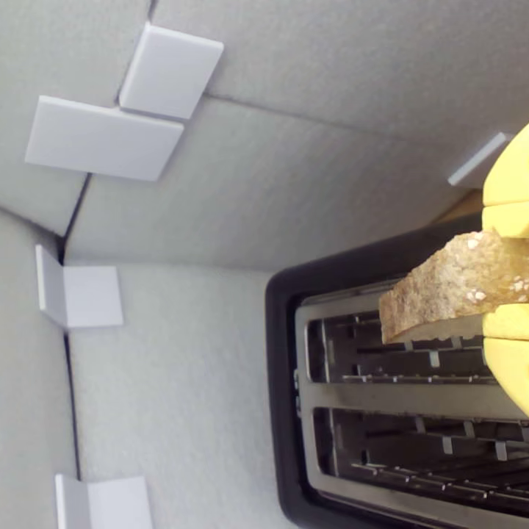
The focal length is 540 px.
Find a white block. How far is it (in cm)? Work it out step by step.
Pixel: (176, 56)
Edge pixels: (156, 113), (185, 34)
Apparent span = √((185 − 156)² + (113 − 34)²) = 84 px
Real span ≈ 7.0 cm
Depth = focal length × real span / apparent span = 540 × 7.0 / 84 = 45.0 cm
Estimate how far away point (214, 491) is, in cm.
53.3
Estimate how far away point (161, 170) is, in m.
0.526
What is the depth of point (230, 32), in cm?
40.9
